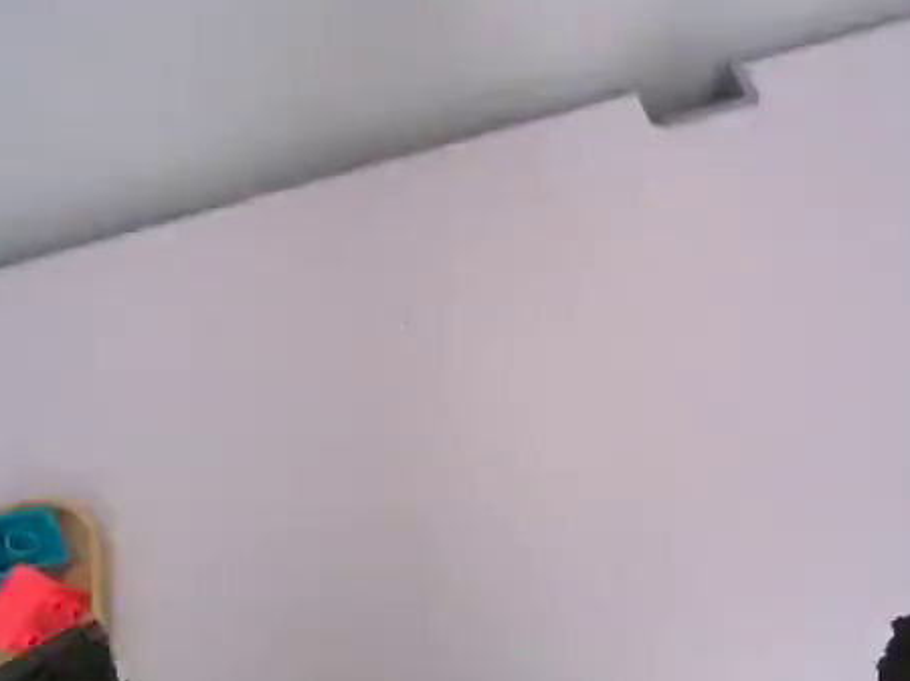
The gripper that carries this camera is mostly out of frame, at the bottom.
Operator: Please report the distance between the fingertips and the red block at (33,607). Give it in m. Reply in plain English.
Robot: Distance from the fingertips to the red block at (33,607): 0.312 metres.
